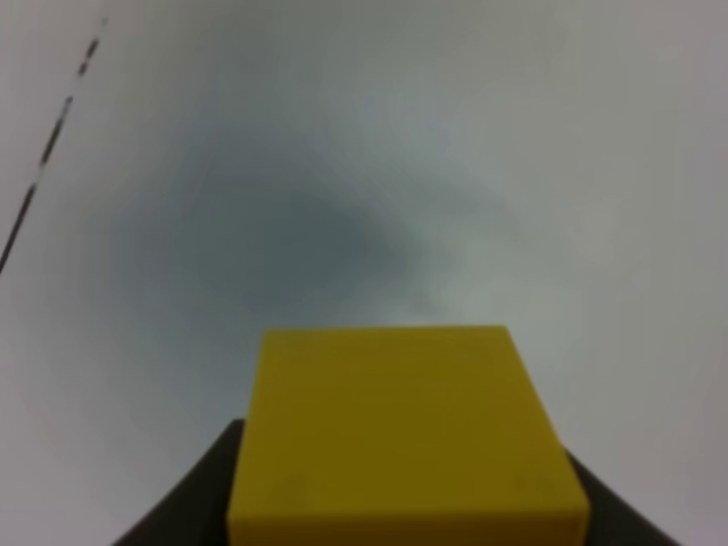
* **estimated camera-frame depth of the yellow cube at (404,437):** 92mm
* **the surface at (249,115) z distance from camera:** 203mm
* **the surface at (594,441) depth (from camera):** 231mm
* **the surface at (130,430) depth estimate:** 221mm
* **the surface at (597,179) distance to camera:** 212mm
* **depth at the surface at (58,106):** 200mm
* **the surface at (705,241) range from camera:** 218mm
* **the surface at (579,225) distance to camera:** 215mm
